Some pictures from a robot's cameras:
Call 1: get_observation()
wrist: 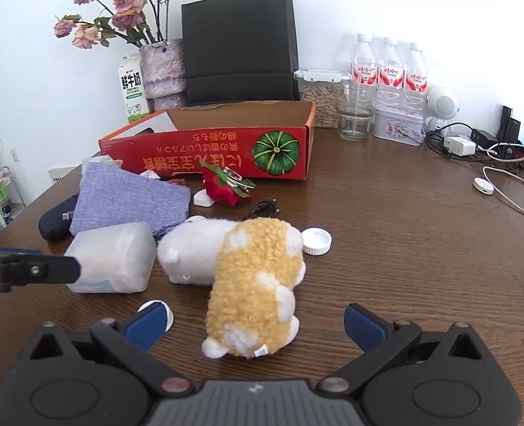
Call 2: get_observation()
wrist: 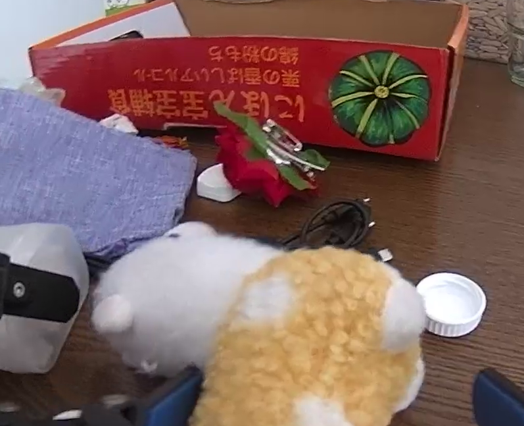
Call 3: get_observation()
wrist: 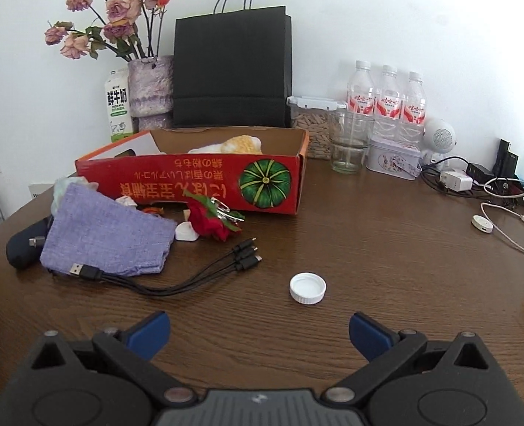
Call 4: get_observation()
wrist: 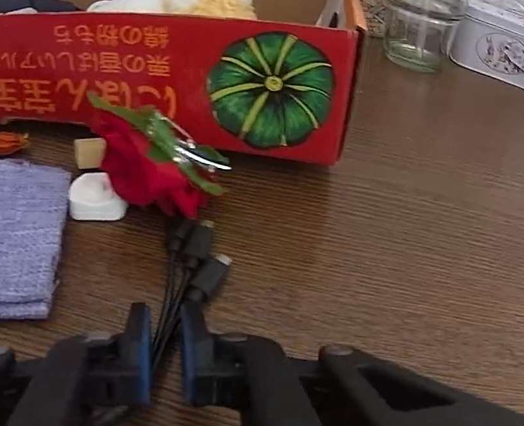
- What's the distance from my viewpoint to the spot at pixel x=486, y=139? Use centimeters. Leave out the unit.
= 32.3
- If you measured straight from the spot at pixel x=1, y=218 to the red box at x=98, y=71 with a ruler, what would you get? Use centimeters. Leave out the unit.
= 8.7
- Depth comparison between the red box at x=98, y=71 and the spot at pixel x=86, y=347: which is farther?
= red box at x=98, y=71
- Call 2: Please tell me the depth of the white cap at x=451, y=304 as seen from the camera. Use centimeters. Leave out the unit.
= 18.8
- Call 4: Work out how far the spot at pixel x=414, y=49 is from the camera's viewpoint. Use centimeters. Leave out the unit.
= 39.9
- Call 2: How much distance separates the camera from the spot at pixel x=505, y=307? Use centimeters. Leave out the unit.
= 19.4
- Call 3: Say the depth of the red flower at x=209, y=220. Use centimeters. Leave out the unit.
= 26.9
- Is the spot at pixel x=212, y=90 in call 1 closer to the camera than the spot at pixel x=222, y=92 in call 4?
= Nope
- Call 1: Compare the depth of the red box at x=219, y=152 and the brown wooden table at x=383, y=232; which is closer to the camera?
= brown wooden table
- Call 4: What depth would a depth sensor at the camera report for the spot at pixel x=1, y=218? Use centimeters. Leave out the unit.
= 18.7
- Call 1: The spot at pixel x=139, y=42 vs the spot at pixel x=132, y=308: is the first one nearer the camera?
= Nope
